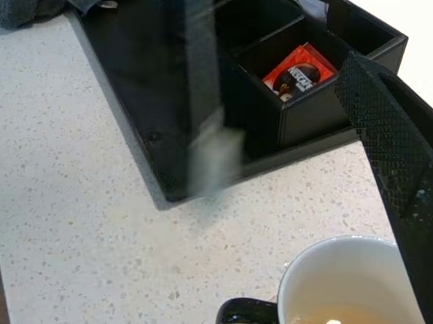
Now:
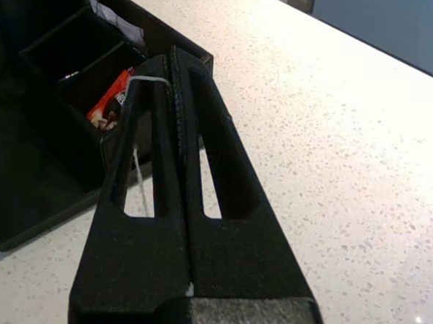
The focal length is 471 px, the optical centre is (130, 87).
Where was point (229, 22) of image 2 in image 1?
[401, 14]
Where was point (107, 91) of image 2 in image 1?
[280, 64]
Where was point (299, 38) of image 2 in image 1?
out of view
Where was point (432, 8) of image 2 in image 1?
out of view
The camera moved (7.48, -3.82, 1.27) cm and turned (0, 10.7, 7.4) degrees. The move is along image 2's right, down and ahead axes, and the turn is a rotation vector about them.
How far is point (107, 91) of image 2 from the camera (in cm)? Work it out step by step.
Match in image 1: (280, 64)
Lens distortion: small
Without the rotation = (280, 64) rotated by (0, -10.7, -7.4) degrees = (184, 52)
Shift in x = 184 - 107 = 77 px
Pixels from centre = 184 - 130 = 54 px
Depth = (focal length * move right - pixels from centre * move ahead) / shift = (471 * 7.48 - 54 * 1.27) / 77 = (3523.08 - 68.58) / 77 = 3454.5 / 77 = 44.9 cm
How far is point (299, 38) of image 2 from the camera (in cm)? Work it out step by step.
Match in image 1: out of view, so can't triangulate
Estimated depth: about 55.1 cm
